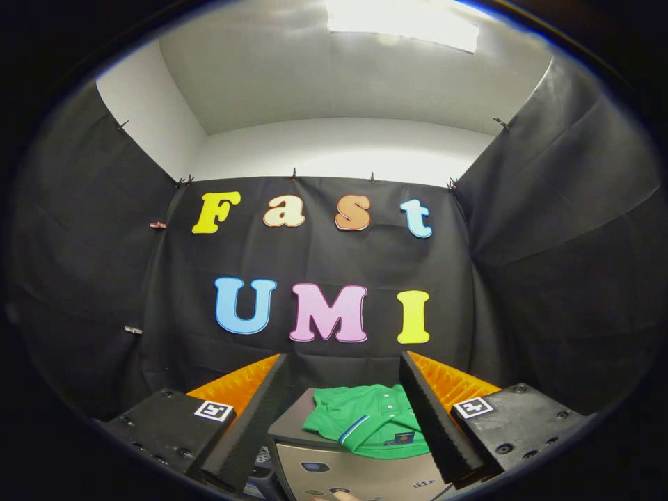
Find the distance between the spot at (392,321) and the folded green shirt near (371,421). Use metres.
Around 0.751 metres.
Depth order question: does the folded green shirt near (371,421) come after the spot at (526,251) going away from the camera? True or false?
false
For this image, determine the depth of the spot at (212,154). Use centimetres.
I'd say 208.4 centimetres.
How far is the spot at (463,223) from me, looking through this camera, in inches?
The camera is 47.5 inches from the spot at (463,223).
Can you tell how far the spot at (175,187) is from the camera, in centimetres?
Maybe 130.8 centimetres.
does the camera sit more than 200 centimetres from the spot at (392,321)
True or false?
false
